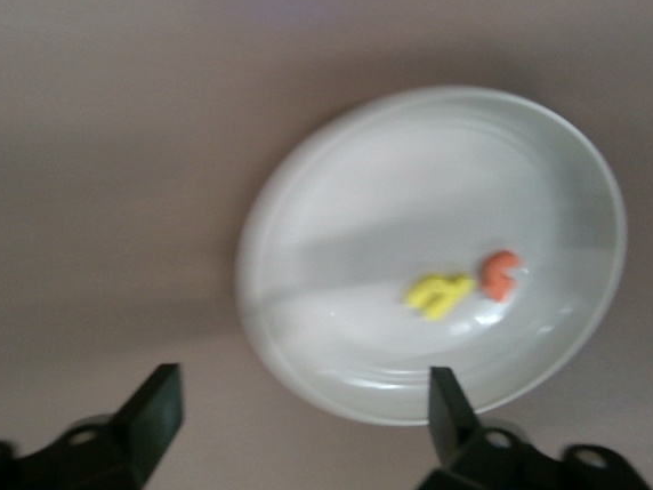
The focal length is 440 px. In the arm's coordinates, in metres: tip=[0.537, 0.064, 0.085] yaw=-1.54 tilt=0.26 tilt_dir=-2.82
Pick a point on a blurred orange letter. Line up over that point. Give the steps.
Blurred orange letter: at (499, 274)
Where the gripper would land: (304, 271)
Gap right in the image ≈ 0.109 m
Gap up in the image ≈ -0.005 m
Image right, in the arm's axes = (cos(yaw), sin(yaw)) = (cos(-1.54), sin(-1.54)) = (0.031, -1.000)
Image up, in the arm's axes = (-sin(yaw), cos(yaw)) = (1.000, 0.031)
Move = gap right × image right + gap up × image up = 0.109 × (0.031, -1.000) + (-0.005) × (1.000, 0.031) = (-0.002, -0.109) m
New position = tip + move = (0.537, 0.064) + (-0.002, -0.109) = (0.535, -0.045) m
Distance to move = √((-0.002)² + (-0.109)²) = 0.109 m
Lined up before the move (within 0.02 m)? 0.109 ≥ 0.02, so no
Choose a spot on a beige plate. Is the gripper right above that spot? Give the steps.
Beige plate: at (313, 240)
Where the gripper would land: (304, 271)
Gap right in the image ≈ 0.005 m
Gap up in the image ≈ 0.018 m
Image right, in the arm's axes = (cos(yaw), sin(yaw)) = (cos(-1.54), sin(-1.54)) = (0.031, -1.000)
Image up, in the arm's axes = (-sin(yaw), cos(yaw)) = (1.000, 0.031)
Move = gap right × image right + gap up × image up = 0.005 × (0.031, -1.000) + 0.018 × (1.000, 0.031) = (0.018, -0.004) m
New position = tip + move = (0.537, 0.064) + (0.018, -0.004) = (0.555, 0.060) m
Distance to move = √(0.018² + (-0.004)²) = 0.018 m
Lined up (within 0.02 m)? 0.018 < 0.02, so yes
